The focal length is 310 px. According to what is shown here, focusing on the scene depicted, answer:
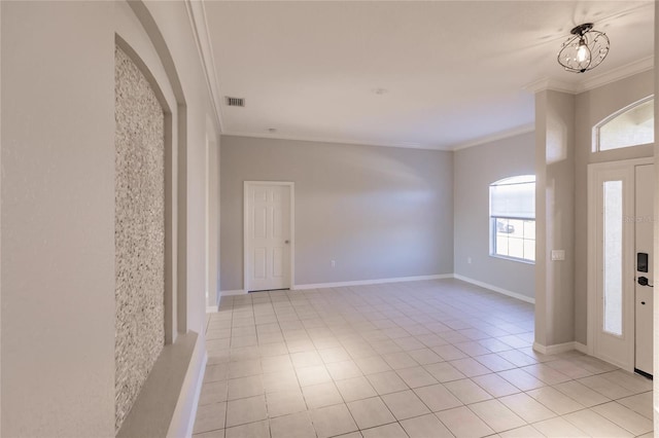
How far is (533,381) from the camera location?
2.68 meters

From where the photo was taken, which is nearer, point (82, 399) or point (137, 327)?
point (82, 399)

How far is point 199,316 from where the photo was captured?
8.25 ft

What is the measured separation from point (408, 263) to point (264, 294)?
299cm

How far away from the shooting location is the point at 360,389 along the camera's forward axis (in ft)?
8.38

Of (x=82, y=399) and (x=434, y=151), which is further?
(x=434, y=151)

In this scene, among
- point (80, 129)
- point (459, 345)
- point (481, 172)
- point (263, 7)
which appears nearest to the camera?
point (80, 129)

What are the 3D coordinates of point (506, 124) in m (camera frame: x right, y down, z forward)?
(2.78, -1.48, 4.86)

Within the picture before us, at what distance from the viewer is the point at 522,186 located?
17.1ft

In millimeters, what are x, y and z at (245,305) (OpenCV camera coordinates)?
(-1304, 1352, 4805)

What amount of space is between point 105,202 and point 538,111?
393 centimetres

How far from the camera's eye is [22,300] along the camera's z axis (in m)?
0.48

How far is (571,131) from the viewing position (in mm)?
3264

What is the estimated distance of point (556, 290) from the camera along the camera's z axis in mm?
3256

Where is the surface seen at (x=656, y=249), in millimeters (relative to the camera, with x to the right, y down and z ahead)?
(1282, 119, 1213)

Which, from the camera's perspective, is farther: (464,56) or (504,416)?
(464,56)

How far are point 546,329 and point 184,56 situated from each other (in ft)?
13.2

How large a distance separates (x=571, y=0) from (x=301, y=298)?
4.69 metres

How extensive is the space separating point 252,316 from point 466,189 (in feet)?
15.7

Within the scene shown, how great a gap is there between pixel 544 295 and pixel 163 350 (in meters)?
3.52

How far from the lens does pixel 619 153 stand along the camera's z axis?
294 centimetres

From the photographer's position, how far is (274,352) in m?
3.24

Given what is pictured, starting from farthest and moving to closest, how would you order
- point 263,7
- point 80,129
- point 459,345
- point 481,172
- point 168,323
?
1. point 481,172
2. point 459,345
3. point 263,7
4. point 168,323
5. point 80,129
